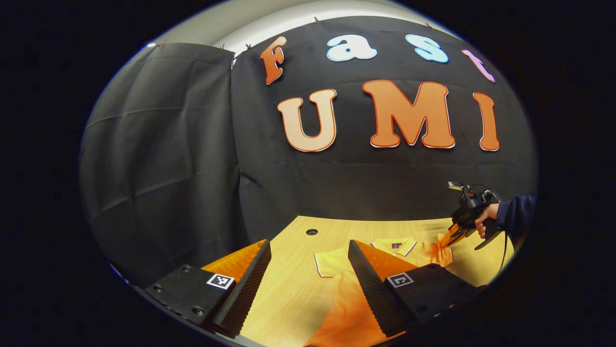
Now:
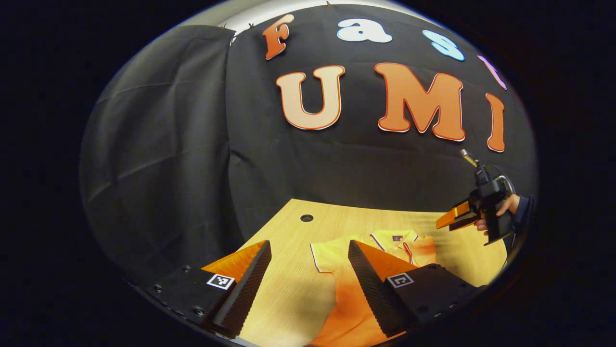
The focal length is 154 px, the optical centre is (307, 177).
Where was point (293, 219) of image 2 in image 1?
[299, 233]
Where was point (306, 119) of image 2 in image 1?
[307, 142]
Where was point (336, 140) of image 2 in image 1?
[334, 159]
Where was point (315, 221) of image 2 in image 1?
[320, 234]
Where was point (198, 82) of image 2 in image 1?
[206, 108]
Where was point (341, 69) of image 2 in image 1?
[333, 92]
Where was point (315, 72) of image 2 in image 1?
[311, 97]
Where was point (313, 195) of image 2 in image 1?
[317, 212]
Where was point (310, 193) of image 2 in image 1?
[315, 210]
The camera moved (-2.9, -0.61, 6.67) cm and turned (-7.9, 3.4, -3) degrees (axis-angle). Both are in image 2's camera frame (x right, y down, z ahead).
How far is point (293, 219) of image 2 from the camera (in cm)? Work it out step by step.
In image 1: (299, 233)
Lens distortion: too large to triangulate
Estimated depth ≈ 56.8 cm
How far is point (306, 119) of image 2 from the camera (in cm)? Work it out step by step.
In image 1: (307, 142)
Lens distortion: too large to triangulate
Estimated depth ≈ 60.8 cm
